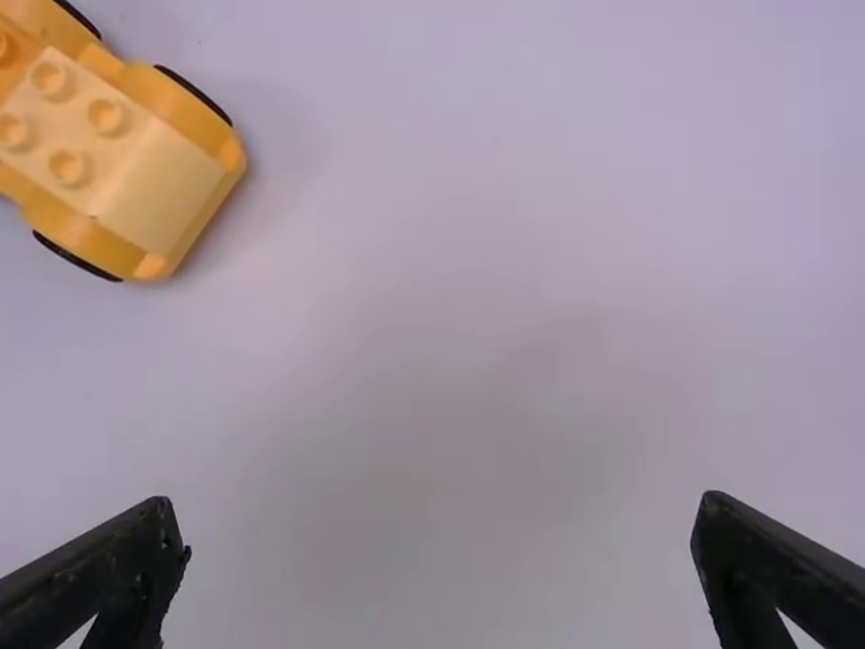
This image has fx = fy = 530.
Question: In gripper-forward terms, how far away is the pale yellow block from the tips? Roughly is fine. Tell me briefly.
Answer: Roughly 3 inches ahead of the tips.

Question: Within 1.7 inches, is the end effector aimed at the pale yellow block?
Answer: no

